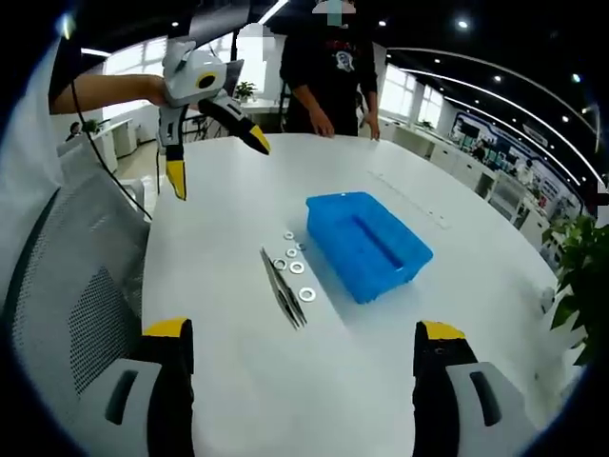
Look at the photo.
the spot at pixel [295, 136] distance from viewpoint:
3 feet
depth of the spot at pixel [474, 177]:
6 feet
the spot at pixel [474, 177] / the spot at pixel [287, 193] distance:
8 feet
the spot at pixel [257, 75] → the spot at pixel [295, 136] length:
12 feet
extra camera distance the spot at pixel [434, 94] compared to the spot at pixel [425, 138]:
6 feet
